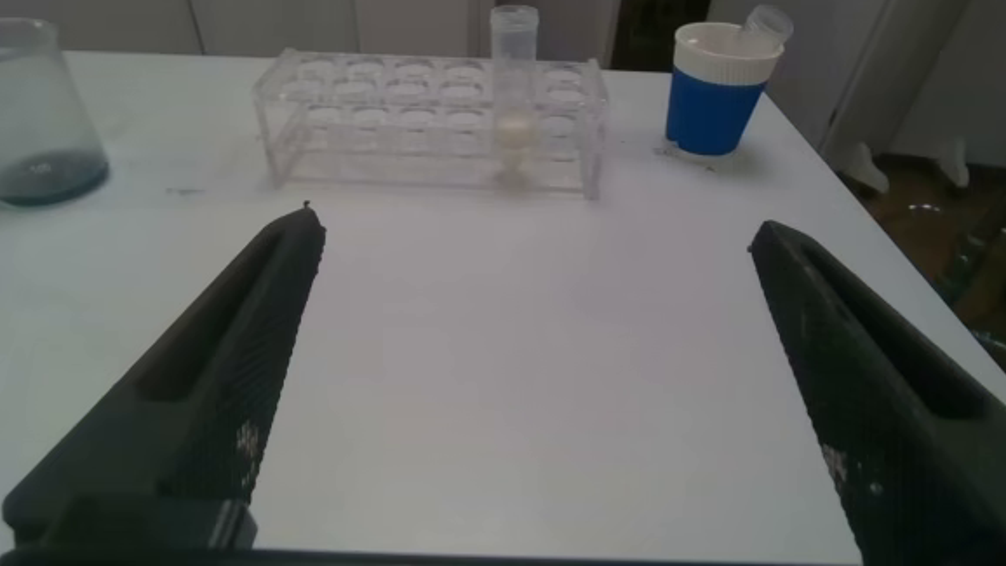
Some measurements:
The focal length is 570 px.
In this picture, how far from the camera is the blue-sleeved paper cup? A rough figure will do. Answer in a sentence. From where the picture was taken, the blue-sleeved paper cup is about 16 in away.
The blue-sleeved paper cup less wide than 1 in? no
